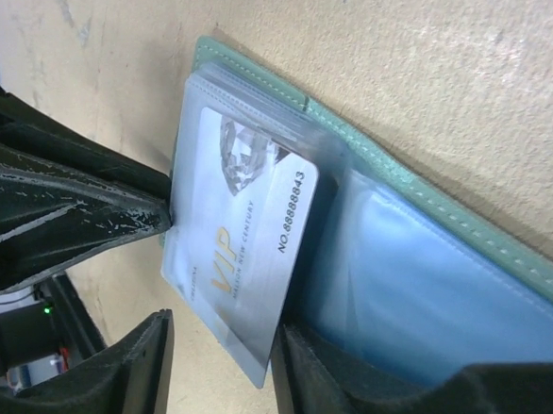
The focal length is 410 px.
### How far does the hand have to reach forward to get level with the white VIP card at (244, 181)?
Something like 20 millimetres.

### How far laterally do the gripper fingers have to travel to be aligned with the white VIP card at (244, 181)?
Just about 8 millimetres to the right.

